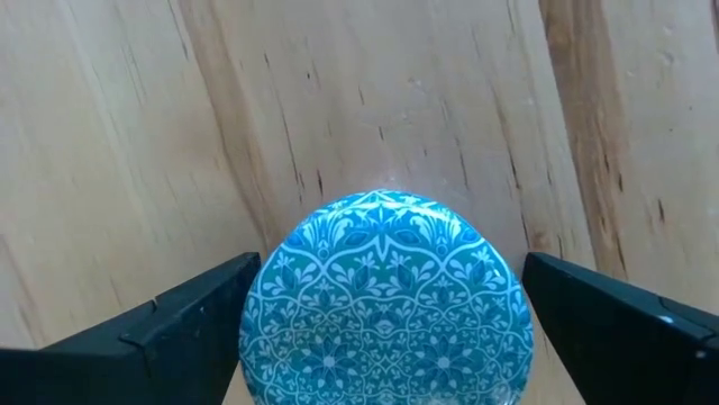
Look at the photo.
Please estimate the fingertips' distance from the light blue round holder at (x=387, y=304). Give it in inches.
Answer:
1.4 in.
